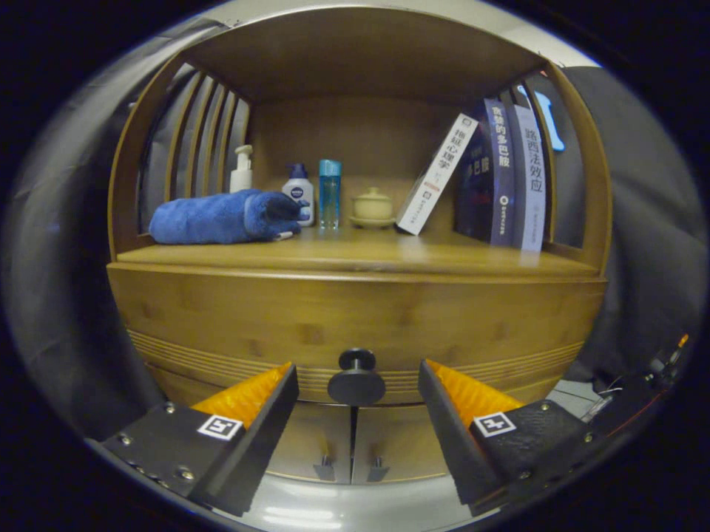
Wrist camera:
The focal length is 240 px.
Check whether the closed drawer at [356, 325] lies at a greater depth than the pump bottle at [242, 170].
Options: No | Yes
No
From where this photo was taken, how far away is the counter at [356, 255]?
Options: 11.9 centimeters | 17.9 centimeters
17.9 centimeters
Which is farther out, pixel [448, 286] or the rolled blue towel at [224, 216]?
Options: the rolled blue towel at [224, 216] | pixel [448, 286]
the rolled blue towel at [224, 216]
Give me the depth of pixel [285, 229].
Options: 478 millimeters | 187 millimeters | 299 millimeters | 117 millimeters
299 millimeters
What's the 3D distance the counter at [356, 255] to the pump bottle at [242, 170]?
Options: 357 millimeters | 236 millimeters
357 millimeters
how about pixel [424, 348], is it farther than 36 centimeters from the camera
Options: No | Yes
No
